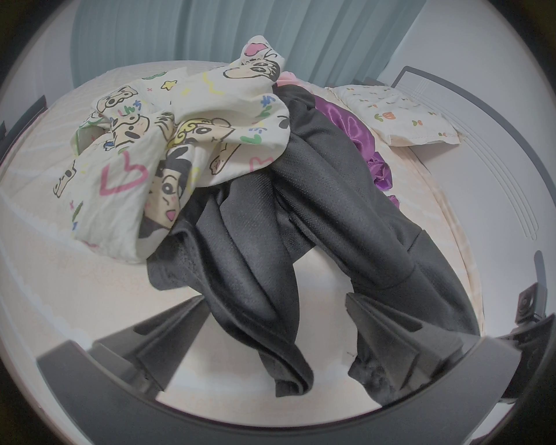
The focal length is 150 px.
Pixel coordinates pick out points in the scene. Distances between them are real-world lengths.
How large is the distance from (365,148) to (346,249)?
0.16 meters

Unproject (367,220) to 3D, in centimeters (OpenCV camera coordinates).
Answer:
(5.6, -0.1, 8.4)

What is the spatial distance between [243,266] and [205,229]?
0.03 metres

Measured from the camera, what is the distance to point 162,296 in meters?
0.08

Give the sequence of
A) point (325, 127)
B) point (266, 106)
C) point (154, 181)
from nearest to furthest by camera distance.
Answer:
1. point (154, 181)
2. point (266, 106)
3. point (325, 127)

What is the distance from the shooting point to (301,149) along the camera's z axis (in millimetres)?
99

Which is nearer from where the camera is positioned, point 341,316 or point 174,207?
point 174,207

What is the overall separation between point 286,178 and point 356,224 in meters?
0.06

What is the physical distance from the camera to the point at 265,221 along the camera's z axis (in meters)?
0.10

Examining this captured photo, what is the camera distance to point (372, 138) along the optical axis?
0.572ft

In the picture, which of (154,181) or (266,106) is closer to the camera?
(154,181)

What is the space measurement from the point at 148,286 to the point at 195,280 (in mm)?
37

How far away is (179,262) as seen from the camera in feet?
0.27

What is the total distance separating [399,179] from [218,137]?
40.3 centimetres

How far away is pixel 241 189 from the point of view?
99 mm

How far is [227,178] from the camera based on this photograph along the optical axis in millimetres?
98

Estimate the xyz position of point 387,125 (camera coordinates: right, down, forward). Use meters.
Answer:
(0.376, -0.330, 0.382)

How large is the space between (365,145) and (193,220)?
21.5cm

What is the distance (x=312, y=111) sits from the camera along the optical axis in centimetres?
12.7

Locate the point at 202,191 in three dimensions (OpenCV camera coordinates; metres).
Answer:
(-0.051, -0.021, 0.097)

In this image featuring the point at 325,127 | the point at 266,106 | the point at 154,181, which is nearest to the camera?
the point at 154,181

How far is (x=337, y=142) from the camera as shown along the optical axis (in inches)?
4.85

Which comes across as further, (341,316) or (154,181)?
(341,316)
